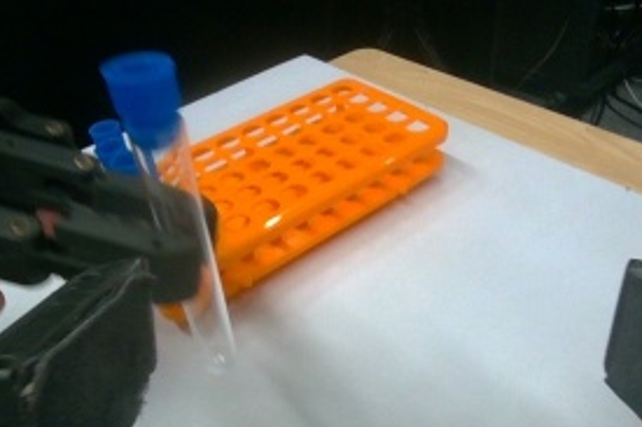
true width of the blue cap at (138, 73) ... 1.5 centimetres.
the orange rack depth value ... 35.8 centimetres.
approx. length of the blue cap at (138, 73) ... 2.1 centimetres.
